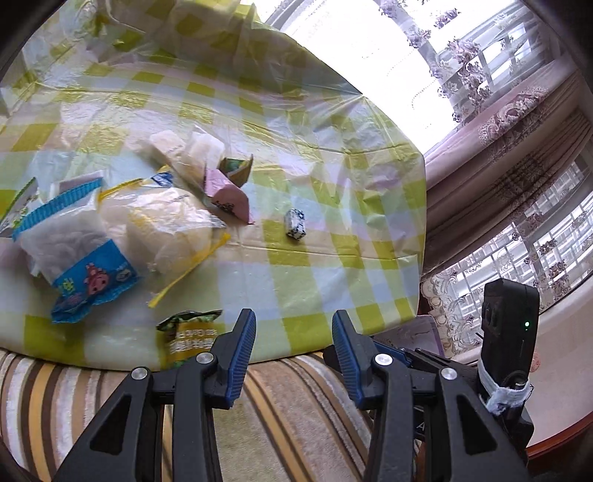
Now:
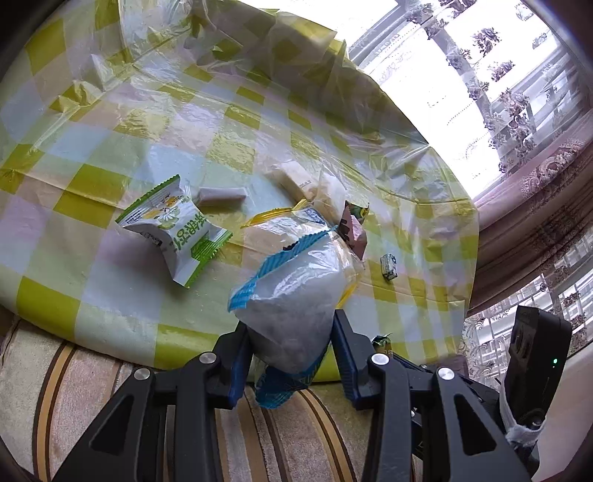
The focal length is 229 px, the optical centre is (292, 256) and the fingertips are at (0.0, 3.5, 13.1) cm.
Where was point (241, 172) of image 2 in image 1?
[109, 155]
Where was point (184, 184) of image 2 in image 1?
[48, 183]
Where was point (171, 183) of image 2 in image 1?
[30, 185]
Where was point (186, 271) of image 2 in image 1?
[37, 262]
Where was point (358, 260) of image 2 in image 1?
[211, 218]
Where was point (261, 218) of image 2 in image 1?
[102, 197]
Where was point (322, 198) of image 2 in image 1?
[183, 159]
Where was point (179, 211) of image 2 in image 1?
[28, 209]
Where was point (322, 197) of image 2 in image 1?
[183, 158]
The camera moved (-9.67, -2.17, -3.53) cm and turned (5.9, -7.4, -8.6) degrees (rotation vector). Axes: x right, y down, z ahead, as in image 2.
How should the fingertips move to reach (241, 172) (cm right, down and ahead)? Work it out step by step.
Match in image 1: (109, 155)
Lens distortion: too large to triangulate
Depth ≈ 23.1 cm
Right of the camera ≈ -5.5 cm
Down from the camera ≈ -9.1 cm
Offset = (right, down, depth) - fingertips = (-5.5, -9.1, 23.1) - (0.0, 3.5, 13.1) = (-5.5, -12.6, 10.0) cm
Between the fingers? no
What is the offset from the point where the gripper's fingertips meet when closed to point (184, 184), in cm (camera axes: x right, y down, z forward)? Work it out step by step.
Match in image 1: (48, 183)
Lens distortion: too large to triangulate
Depth ≈ 18.1 cm
Right of the camera ≈ -9.7 cm
Down from the camera ≈ -6.5 cm
Offset = (right, down, depth) - fingertips = (-9.7, -6.5, 18.1) - (0.0, 3.5, 13.1) = (-9.7, -10.0, 5.0) cm
Between the fingers? no
